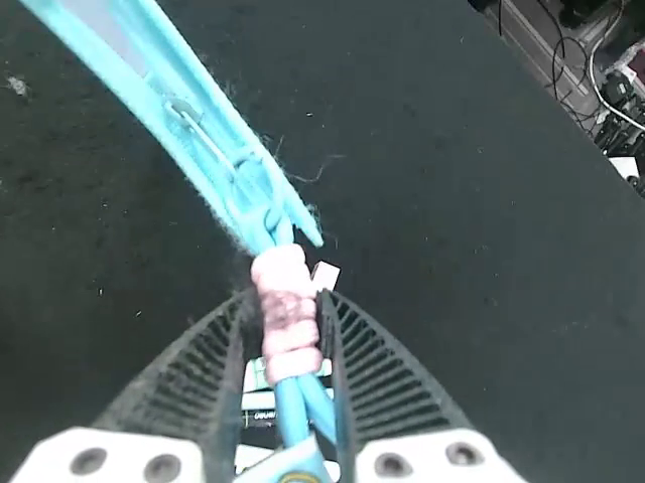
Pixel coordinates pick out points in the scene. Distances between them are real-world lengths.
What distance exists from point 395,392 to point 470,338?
30.5 cm

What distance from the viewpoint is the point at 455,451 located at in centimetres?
7.6

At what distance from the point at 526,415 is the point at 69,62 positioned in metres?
0.439

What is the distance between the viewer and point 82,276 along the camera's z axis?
299 millimetres

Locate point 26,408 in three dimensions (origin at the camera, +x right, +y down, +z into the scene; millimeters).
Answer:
(-174, 103, 274)

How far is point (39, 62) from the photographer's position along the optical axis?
321mm

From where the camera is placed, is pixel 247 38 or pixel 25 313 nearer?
pixel 25 313

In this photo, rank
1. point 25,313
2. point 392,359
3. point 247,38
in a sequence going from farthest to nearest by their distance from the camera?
point 247,38 > point 25,313 > point 392,359

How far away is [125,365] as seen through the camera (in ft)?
0.966

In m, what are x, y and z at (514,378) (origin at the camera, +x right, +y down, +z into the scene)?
(0.161, 0.116, 0.374)

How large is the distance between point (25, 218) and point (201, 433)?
280 millimetres

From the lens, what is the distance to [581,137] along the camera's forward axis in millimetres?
451

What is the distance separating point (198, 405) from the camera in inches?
3.26

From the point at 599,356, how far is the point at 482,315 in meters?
0.120

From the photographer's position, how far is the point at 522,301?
1.283 feet

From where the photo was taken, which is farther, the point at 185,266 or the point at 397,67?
the point at 397,67

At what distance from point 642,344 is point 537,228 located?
0.476 ft

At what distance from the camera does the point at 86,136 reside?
0.319m

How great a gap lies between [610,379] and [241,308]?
16.13 inches

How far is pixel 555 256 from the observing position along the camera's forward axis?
411 millimetres

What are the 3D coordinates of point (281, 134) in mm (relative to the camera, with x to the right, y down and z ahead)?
(-28, -81, 361)

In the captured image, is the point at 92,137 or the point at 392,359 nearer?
the point at 392,359

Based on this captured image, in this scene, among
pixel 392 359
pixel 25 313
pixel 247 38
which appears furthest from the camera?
pixel 247 38
